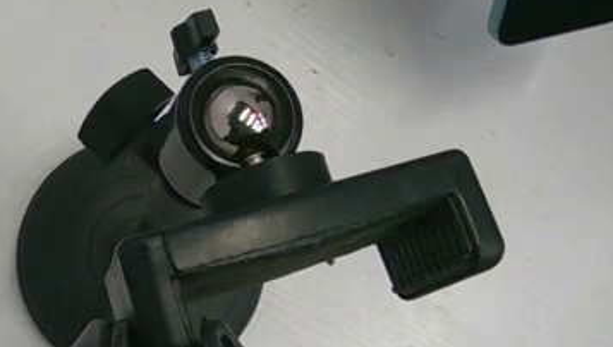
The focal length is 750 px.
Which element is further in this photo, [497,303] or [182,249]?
[497,303]

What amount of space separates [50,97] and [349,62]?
0.151 metres

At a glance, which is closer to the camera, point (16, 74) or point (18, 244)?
point (18, 244)

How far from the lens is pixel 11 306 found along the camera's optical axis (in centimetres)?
31.3

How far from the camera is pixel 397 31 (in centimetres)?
40.6

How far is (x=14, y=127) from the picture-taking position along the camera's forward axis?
0.333 metres

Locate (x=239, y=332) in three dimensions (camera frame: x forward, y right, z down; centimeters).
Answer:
(34.0, -3.1, 7.3)

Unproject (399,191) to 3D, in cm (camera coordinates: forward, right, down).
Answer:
(15.4, 1.8, 0.4)

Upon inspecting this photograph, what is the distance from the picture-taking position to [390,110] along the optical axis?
0.394 m

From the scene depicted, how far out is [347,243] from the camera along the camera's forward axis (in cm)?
15.4

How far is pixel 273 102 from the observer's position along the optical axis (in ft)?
0.545

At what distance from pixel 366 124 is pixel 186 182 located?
0.733ft

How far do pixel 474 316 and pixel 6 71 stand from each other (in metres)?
0.255

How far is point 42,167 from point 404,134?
180 mm

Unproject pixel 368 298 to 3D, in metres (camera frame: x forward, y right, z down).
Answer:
(0.365, 0.029, 0.060)

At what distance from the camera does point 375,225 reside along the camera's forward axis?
153 mm

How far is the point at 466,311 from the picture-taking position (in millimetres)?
379

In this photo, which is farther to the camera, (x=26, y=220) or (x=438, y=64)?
(x=438, y=64)

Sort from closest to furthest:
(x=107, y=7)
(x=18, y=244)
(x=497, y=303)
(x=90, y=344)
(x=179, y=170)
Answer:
(x=90, y=344)
(x=179, y=170)
(x=18, y=244)
(x=107, y=7)
(x=497, y=303)

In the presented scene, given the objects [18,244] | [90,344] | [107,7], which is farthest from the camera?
[107,7]

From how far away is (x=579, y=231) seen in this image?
41.0 cm

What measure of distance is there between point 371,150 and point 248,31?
85 mm

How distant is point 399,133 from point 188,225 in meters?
0.266
